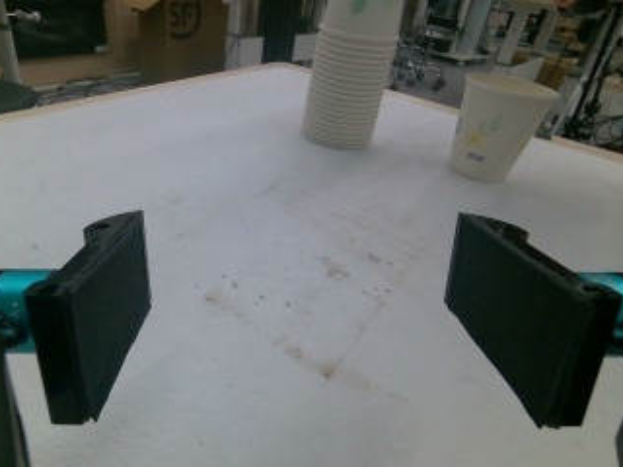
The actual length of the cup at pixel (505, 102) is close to 10 cm.
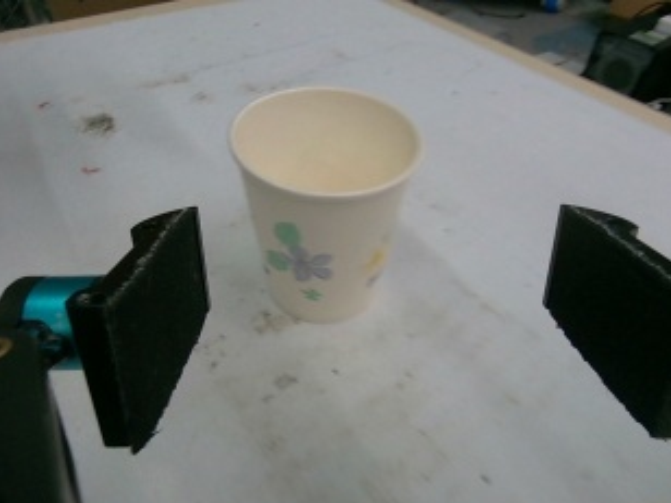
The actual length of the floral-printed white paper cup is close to 9 cm.
